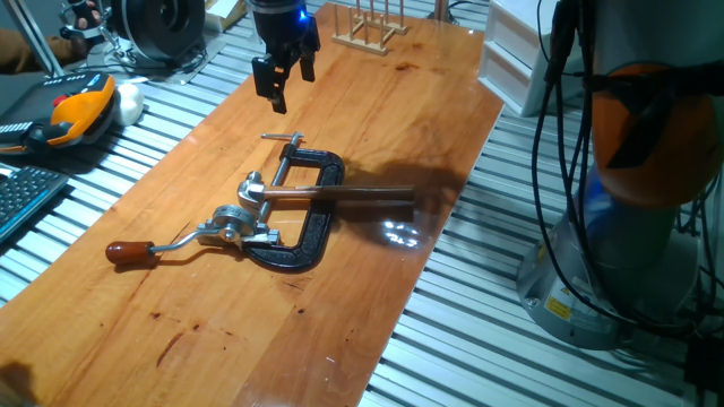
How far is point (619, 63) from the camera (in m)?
0.486
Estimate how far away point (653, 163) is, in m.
0.491
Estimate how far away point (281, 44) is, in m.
0.740
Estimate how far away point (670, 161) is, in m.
0.485
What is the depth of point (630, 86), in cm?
48.3
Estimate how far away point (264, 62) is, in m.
0.726
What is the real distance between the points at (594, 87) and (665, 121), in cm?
7.4
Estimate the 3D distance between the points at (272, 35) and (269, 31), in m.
0.007
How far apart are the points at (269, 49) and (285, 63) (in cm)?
3.2
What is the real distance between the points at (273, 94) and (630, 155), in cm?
47.9
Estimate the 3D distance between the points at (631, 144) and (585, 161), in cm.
6.6
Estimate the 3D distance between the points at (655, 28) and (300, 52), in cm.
49.3
